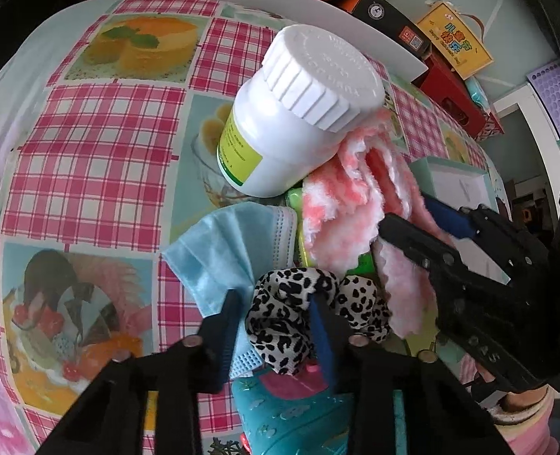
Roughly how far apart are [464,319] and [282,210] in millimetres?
113

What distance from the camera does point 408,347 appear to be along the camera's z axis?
16.6 cm

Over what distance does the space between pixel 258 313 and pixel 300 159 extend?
0.245 ft

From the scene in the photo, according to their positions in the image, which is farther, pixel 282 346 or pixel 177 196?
pixel 177 196

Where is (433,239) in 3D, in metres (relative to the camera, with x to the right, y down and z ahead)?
(0.084, 0.006, 0.110)

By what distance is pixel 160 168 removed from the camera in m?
0.136

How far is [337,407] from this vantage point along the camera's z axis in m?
0.075

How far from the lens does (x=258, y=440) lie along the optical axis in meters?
0.067

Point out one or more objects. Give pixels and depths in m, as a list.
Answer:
- leopard-print scrunchie (292, 310): 0.112 m
- table (90, 131): 0.116 m
- white bottle (299, 112): 0.078 m

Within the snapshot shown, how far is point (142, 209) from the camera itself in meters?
0.127

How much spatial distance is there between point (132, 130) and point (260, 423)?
0.607 ft

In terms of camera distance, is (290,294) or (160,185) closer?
(290,294)

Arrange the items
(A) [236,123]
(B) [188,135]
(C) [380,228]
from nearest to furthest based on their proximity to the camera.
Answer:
1. (A) [236,123]
2. (C) [380,228]
3. (B) [188,135]

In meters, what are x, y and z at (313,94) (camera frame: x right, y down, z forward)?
(0.011, -0.044, 0.069)

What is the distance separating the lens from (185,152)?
0.146 meters

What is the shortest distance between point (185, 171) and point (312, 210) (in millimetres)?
85

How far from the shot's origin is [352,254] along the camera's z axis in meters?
0.134

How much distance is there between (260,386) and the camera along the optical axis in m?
0.108
